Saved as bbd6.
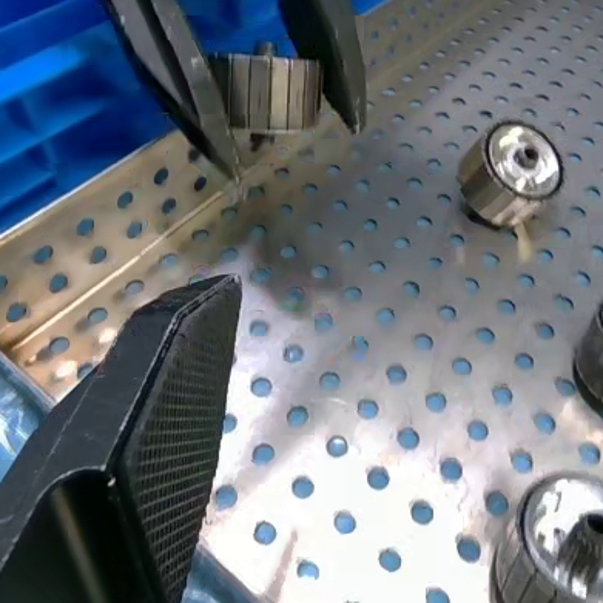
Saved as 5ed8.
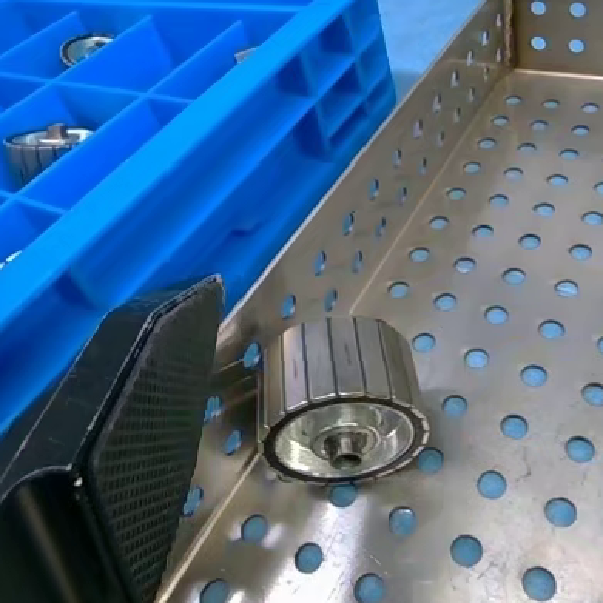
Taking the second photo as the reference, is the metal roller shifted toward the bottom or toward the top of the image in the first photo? toward the top
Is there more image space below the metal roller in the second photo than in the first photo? no
